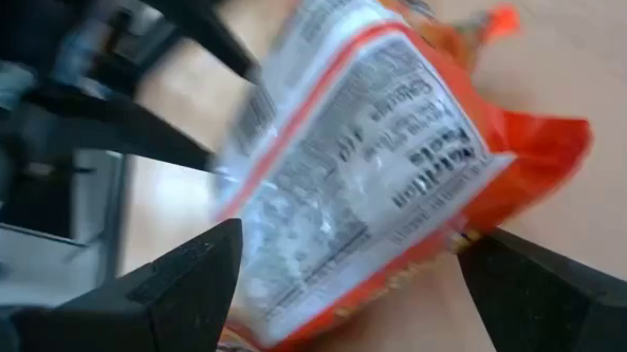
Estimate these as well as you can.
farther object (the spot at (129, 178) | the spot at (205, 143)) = spot at (129, 178)
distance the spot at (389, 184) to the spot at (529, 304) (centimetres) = 4.0
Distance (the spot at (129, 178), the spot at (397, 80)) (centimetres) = 32.3
